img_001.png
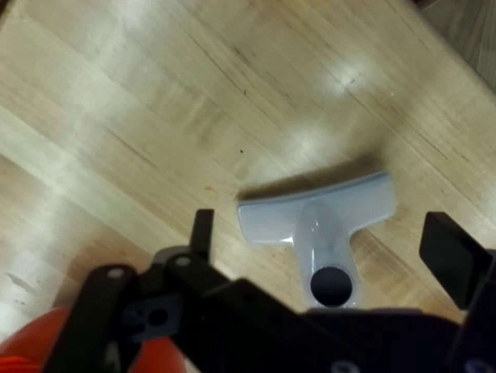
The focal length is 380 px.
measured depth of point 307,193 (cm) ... 22
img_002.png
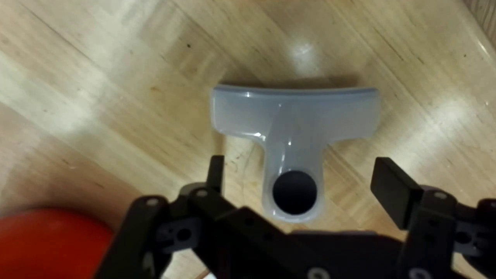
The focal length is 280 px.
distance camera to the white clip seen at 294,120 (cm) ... 15
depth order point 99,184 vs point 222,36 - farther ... point 99,184
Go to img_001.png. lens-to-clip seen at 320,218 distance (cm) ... 21
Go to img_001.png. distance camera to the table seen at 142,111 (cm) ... 21
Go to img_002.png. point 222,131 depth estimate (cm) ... 16
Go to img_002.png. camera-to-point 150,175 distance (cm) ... 18
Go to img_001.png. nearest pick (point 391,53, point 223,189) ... point 391,53
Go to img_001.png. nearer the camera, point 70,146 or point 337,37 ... point 337,37
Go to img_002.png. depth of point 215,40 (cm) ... 15
